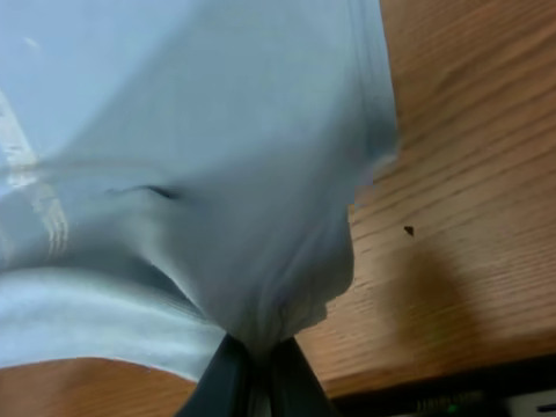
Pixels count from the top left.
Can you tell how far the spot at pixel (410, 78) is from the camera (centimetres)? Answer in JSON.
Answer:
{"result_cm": 19.9}
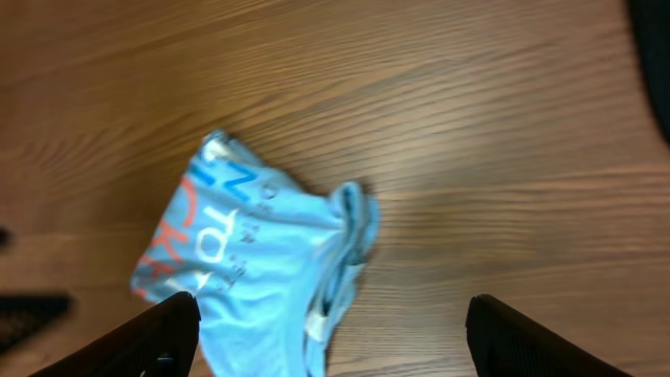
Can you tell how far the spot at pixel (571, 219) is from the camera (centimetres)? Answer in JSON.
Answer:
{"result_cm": 29.5}
